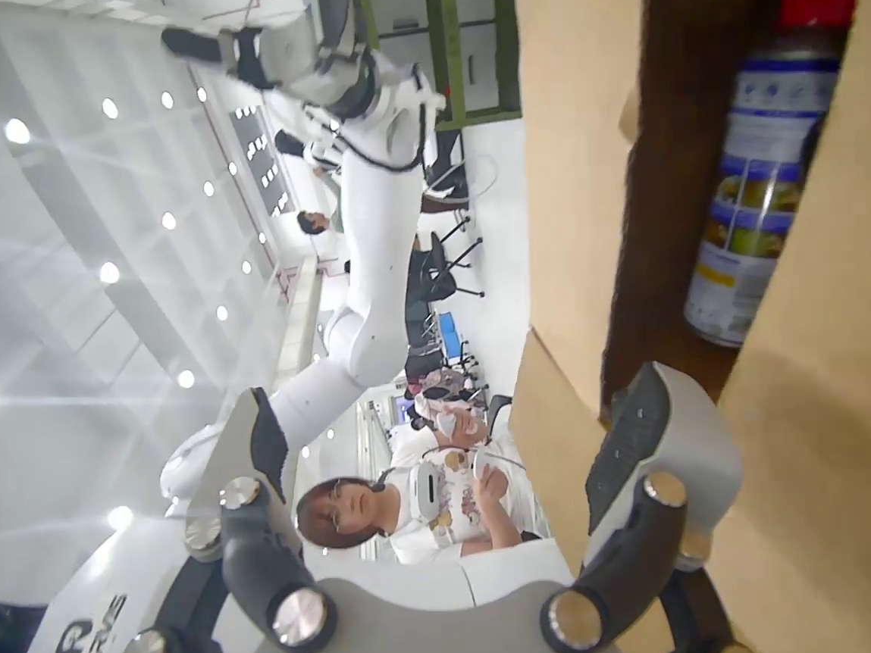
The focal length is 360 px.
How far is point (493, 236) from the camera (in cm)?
275.3
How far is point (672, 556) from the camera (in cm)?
6.6
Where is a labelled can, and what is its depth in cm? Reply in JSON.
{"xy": [784, 91], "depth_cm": 13.1}
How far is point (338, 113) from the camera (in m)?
0.340
